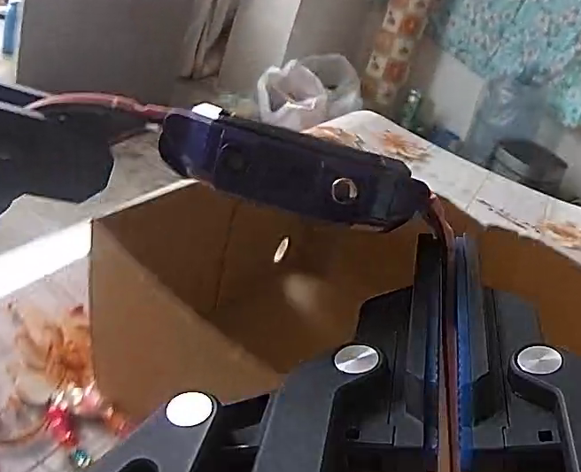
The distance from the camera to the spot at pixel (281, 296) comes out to 376 millimetres.
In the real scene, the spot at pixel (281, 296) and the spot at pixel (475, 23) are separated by 1869 millimetres, point to point.
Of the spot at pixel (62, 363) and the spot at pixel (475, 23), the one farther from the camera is the spot at pixel (475, 23).
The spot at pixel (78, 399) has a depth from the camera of 269 millimetres.
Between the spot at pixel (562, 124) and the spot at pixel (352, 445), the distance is 2125 millimetres.
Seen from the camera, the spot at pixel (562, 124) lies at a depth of 1871 millimetres.
